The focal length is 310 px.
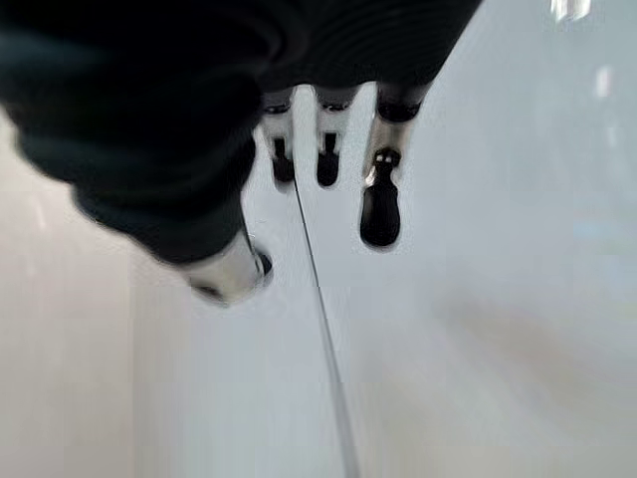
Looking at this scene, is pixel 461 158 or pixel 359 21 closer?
pixel 359 21

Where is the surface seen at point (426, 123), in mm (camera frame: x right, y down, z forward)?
(169, -178, 433)

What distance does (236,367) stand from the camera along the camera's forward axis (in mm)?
726

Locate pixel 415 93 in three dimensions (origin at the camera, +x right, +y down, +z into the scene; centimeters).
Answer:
(3.5, -5.1, 9.9)

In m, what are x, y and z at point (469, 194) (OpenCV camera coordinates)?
(0.204, -0.073, 0.387)

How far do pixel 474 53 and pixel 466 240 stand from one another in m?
0.235

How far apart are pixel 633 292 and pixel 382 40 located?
35.3 cm

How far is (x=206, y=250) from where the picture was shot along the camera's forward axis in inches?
2.68

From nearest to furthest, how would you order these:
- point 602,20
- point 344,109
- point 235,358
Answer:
point 344,109
point 602,20
point 235,358

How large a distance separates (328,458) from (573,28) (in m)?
0.634

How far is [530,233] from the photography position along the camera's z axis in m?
0.339

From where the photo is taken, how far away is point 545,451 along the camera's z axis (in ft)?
1.004

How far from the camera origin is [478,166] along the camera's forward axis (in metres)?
0.381

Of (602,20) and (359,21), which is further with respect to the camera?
(602,20)

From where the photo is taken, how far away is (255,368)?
0.673 m

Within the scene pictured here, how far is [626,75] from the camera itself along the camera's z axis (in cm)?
28.5

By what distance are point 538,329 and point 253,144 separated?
0.376 metres

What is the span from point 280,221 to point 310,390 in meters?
0.338

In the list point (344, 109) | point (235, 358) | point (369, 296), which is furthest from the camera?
point (235, 358)

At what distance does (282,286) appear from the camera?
642 millimetres

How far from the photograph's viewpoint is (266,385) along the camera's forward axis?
25.20 inches

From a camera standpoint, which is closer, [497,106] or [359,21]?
[359,21]
